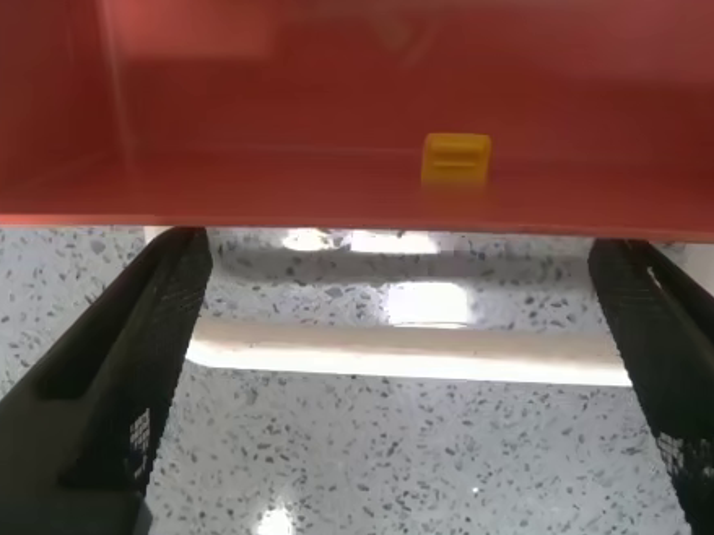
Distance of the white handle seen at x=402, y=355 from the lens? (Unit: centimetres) Approximately 16.2 centimetres.
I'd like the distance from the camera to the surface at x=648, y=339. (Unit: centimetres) 10.1 centimetres or so.
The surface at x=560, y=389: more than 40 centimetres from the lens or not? Nope.
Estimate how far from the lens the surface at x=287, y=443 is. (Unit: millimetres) Estimated at 205 millimetres.
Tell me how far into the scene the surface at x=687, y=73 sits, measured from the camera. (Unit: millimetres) That's 146 millimetres.
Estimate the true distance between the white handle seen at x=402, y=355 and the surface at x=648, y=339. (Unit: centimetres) Best guess: 7.6 centimetres.
